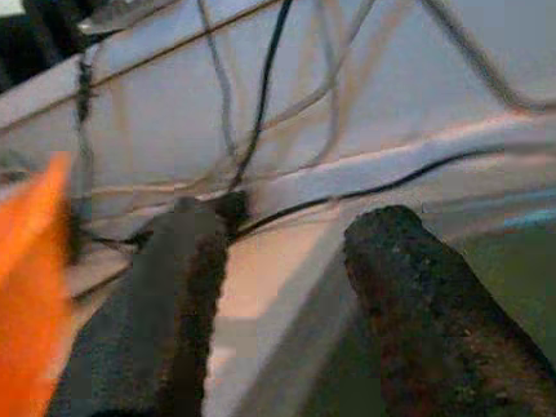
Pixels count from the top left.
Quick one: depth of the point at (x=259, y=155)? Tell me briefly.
Roughly 540 mm from the viewpoint.
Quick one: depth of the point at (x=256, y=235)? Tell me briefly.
Roughly 513 mm from the viewpoint.
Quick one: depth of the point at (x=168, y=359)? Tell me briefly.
Roughly 62 mm from the viewpoint.
